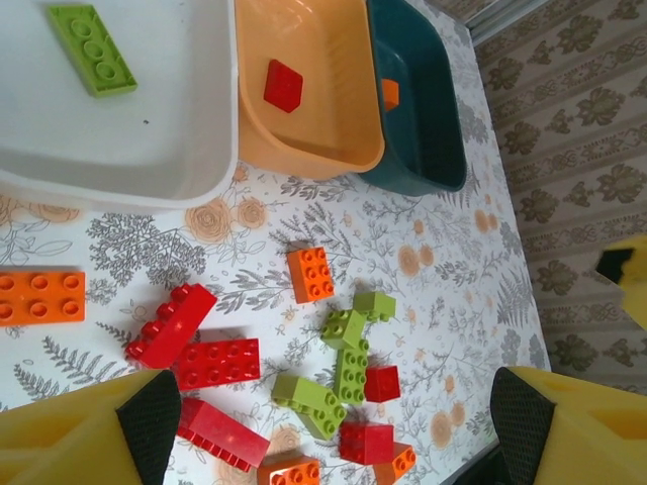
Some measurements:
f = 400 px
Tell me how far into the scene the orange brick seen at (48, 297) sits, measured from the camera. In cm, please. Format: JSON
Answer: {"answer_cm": 23.5}
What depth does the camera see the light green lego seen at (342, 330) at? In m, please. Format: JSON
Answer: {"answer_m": 0.357}
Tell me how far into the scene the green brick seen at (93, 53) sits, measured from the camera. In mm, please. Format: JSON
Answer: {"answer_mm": 280}
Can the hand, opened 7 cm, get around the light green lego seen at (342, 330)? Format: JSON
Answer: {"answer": true}
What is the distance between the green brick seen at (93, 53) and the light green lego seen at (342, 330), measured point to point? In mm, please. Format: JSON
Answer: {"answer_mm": 293}
